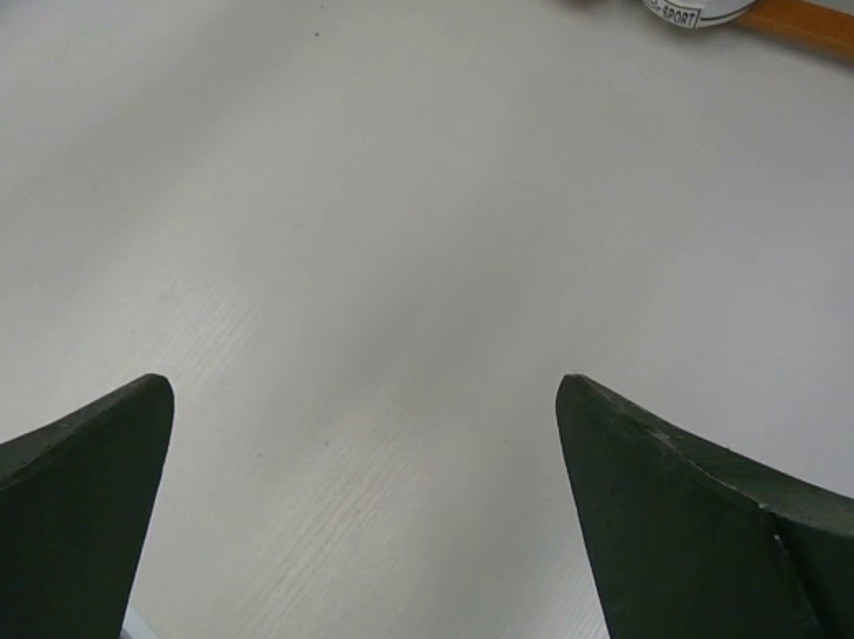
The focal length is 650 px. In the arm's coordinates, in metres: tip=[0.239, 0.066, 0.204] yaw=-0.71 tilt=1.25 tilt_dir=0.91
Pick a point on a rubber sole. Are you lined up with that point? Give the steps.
Rubber sole: at (685, 12)
Spot straight below the gripper: (428, 482)
Error right in the picture ≈ 0.151 m
Error up in the picture ≈ 0.239 m
Picture right, in the arm's axes = (cos(yaw), sin(yaw)) = (cos(-0.71), sin(-0.71)) = (0.758, -0.652)
Picture up, in the arm's axes = (-sin(yaw), cos(yaw)) = (0.652, 0.758)
Move = error right × picture right + error up × picture up = 0.151 × (0.758, -0.652) + 0.239 × (0.652, 0.758) = (0.270, 0.083) m
Target = tip + move = (0.239, 0.066) + (0.270, 0.083) = (0.509, 0.149) m
Distance to move = √(0.270² + 0.083²) = 0.282 m
Lined up (within 0.02 m)? 0.282 ≥ 0.02, so no
